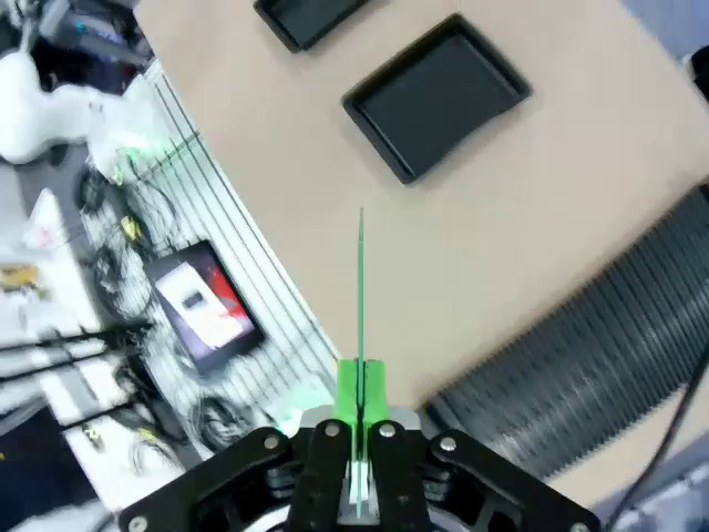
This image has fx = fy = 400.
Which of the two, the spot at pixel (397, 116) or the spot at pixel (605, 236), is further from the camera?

The spot at pixel (397, 116)

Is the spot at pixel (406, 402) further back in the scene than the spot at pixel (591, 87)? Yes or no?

Yes

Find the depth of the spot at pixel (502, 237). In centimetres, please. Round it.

Approx. 43 cm

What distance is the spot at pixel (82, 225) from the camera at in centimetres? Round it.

Approx. 102 cm

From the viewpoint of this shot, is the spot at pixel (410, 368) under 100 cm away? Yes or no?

Yes

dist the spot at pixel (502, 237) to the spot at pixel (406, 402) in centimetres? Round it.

Approx. 24 cm

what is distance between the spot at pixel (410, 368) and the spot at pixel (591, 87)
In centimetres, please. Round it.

Approx. 42 cm

